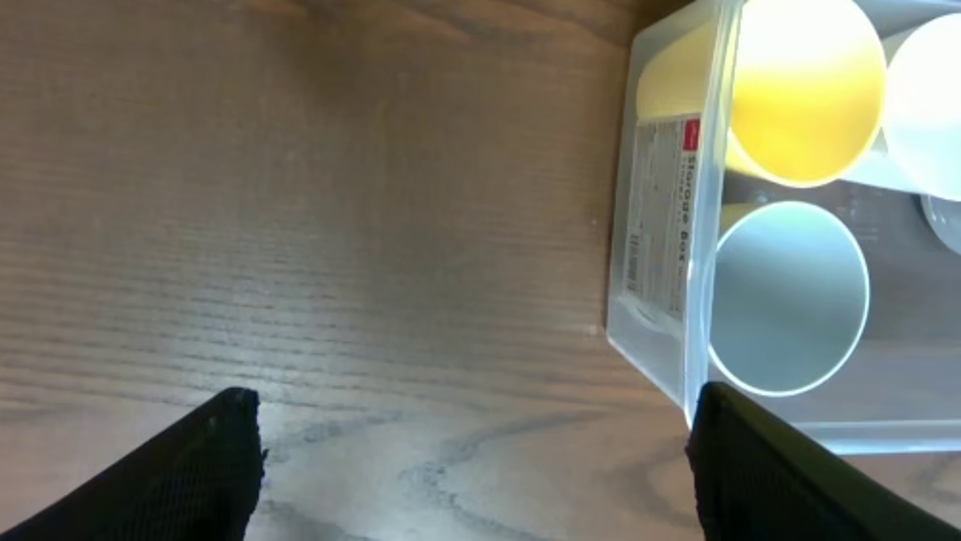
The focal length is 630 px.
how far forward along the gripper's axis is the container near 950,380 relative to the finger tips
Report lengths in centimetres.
20.7 cm.
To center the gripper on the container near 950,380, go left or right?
Right!
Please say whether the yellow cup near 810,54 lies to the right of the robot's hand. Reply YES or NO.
YES
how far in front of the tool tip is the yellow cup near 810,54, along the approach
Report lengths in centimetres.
Around 18.1 cm to go.
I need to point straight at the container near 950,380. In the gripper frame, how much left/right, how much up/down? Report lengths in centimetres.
Move 27.9 cm to the right and 17.6 cm down.
